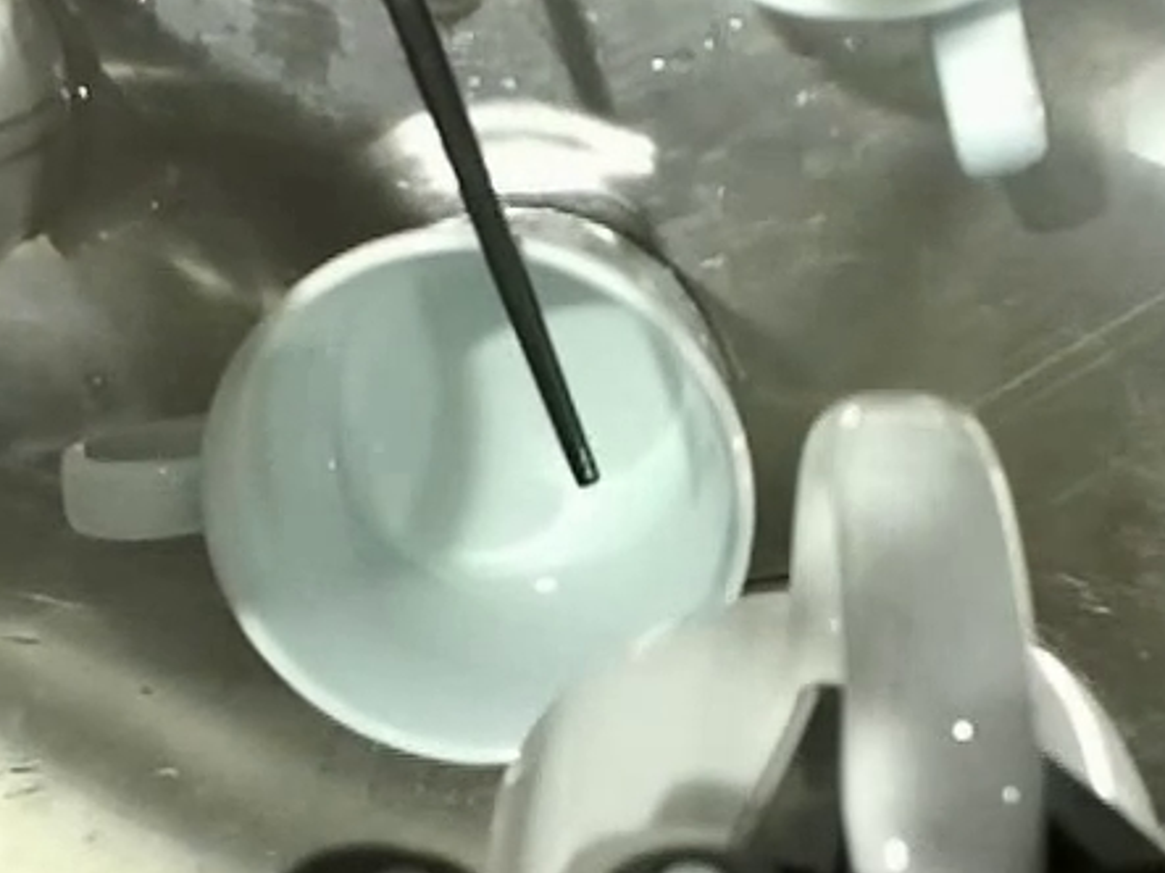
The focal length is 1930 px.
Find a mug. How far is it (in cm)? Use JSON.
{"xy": [485, 490], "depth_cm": 36.1}
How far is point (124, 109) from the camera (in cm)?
35.9
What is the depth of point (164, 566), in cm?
38.9
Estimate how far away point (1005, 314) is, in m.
0.35
